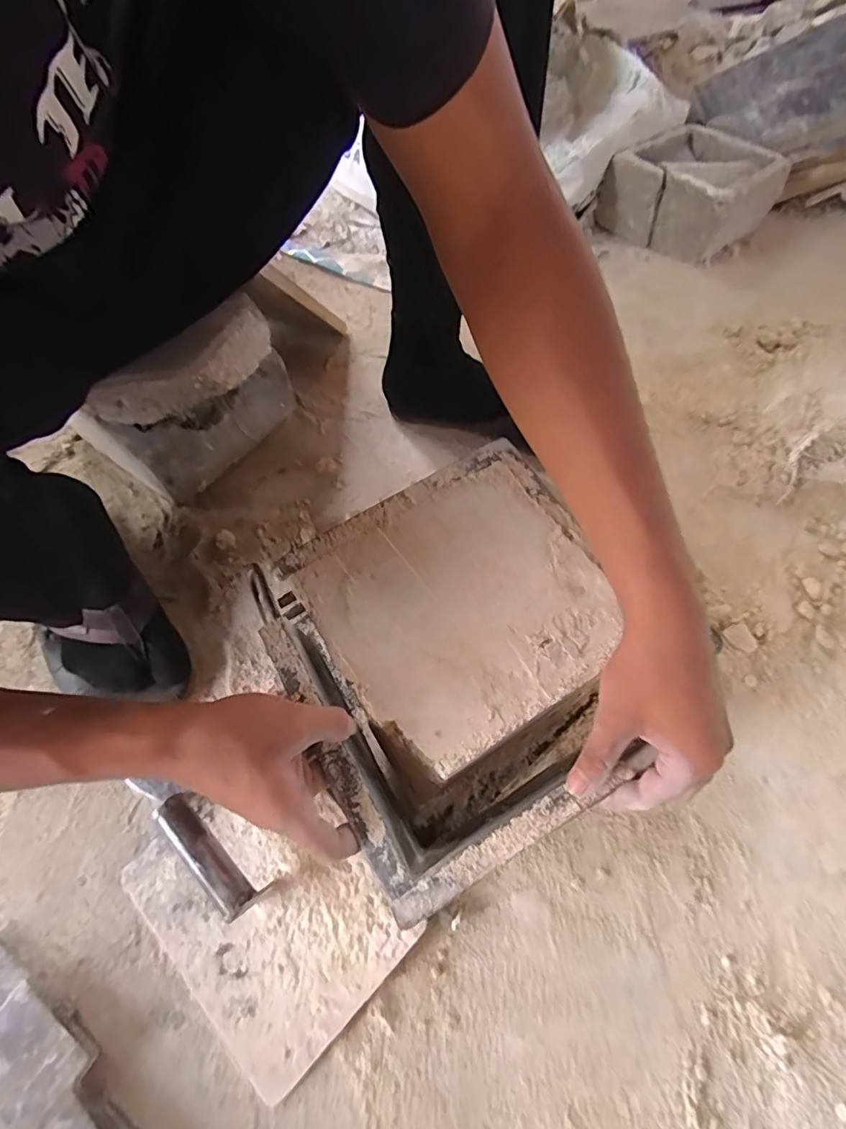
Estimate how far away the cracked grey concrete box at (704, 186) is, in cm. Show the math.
Edges: (611, 160), (764, 219)
Actual size: about 26.4 cm
Apparent size = sqrt((764 - 611)^2 + (219 - 160)^2) = 164 px
Focal length: about 510 px
Distance from the camera = focal length * actual size / apparent size = 510 * 26.4 / 164 = 82.1 cm
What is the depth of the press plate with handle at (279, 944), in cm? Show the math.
Edges: (152, 831), (347, 1024)
Actual size: about 20.9 cm
Apparent size = sqrt((347 - 152)^2 + (1024 - 831)^2) = 274 px
Distance from the camera = focal length * actual size / apparent size = 510 * 20.9 / 274 = 38.9 cm
